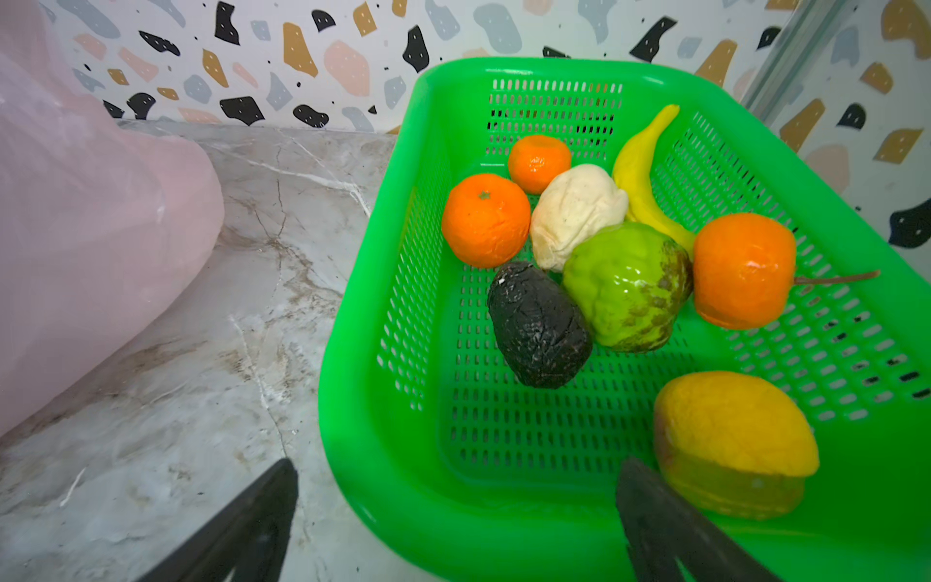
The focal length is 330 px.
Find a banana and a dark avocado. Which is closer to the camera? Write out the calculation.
Banana: pixel (637, 171), depth ≈ 31.1 cm
Dark avocado: pixel (536, 324), depth ≈ 18.1 cm
Comparison: 18.1 < 31.1
Closer to the camera: dark avocado
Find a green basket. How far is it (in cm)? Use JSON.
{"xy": [353, 404], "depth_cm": 11.8}
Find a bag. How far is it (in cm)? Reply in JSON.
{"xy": [75, 226], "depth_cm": 17.3}
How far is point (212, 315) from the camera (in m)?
0.256
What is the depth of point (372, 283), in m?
0.152
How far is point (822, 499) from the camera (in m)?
0.153
